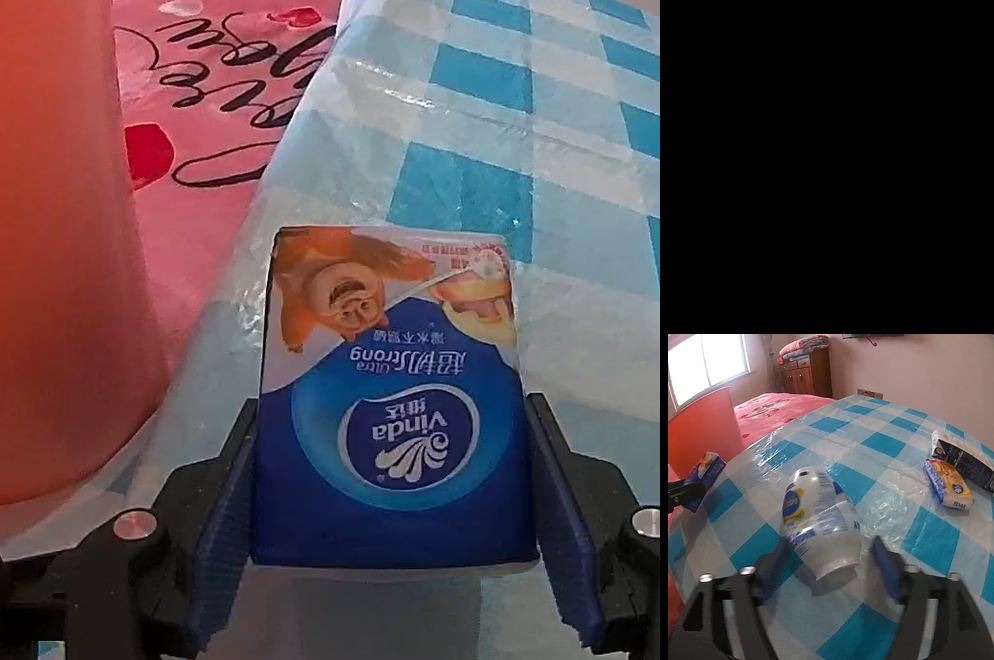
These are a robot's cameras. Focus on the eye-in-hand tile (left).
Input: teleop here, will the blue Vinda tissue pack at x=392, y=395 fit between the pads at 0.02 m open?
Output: No.
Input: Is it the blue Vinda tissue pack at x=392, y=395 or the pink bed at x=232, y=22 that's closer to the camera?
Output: blue Vinda tissue pack
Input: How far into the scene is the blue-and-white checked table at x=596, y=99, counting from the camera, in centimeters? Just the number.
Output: 32.3
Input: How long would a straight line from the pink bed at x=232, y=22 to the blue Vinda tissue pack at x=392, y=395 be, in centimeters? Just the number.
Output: 54.0
